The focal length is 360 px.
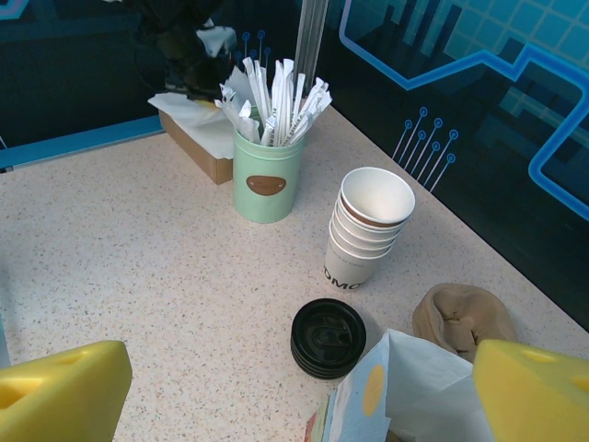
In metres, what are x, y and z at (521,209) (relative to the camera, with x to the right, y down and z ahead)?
(0.362, -0.024, 0.573)

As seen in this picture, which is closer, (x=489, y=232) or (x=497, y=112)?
(x=497, y=112)

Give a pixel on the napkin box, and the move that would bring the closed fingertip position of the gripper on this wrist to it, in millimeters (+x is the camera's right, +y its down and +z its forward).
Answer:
(198, 138), offset (-174, -187, 544)

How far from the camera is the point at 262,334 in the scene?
0.477 m

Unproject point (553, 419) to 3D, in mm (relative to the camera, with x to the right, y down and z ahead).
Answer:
(48, 36, 66)

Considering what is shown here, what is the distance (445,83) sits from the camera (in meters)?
0.608

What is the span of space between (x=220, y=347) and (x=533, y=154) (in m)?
0.526

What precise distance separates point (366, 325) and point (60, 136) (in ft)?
2.142

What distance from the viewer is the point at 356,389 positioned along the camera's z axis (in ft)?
0.788

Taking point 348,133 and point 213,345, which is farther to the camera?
point 348,133

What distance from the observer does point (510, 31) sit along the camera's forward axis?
19.80 inches

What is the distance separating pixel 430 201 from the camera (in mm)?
695

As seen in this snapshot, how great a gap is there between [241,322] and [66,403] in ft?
1.397

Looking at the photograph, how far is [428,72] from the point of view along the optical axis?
62.7cm

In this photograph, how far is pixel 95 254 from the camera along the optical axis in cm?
51.7

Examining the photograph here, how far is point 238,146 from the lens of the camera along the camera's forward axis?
50.9 cm

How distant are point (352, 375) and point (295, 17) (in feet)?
2.540

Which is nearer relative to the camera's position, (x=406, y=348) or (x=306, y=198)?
(x=406, y=348)
